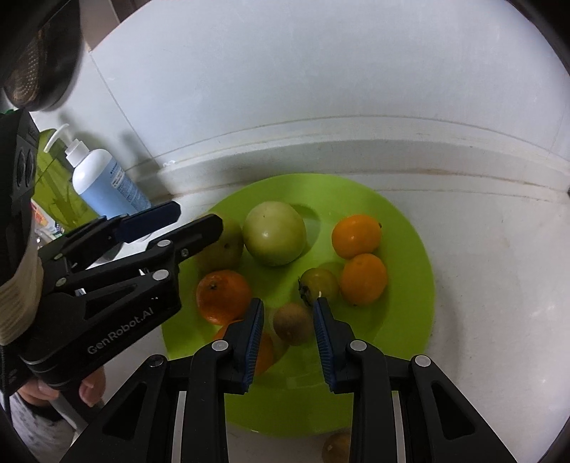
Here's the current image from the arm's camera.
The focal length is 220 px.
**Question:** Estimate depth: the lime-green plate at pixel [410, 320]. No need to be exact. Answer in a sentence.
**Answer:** The camera sees the lime-green plate at pixel [410, 320] at a depth of 0.12 meters.

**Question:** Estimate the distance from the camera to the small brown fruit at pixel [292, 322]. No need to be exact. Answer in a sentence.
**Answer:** In this image, the depth of the small brown fruit at pixel [292, 322] is roughly 0.13 meters.

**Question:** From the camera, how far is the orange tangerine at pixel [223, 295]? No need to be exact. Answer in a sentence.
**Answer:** Along the camera's viewing axis, the orange tangerine at pixel [223, 295] is 0.14 meters out.

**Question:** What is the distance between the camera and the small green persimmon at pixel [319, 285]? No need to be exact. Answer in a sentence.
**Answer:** The image puts the small green persimmon at pixel [319, 285] at a depth of 0.14 meters.

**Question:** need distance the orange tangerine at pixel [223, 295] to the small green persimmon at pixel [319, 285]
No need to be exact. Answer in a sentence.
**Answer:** The estimated distance from the small green persimmon at pixel [319, 285] to the orange tangerine at pixel [223, 295] is 0.06 meters.

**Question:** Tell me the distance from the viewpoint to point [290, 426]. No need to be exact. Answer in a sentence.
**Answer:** From where the picture was taken, point [290, 426] is about 0.10 meters away.

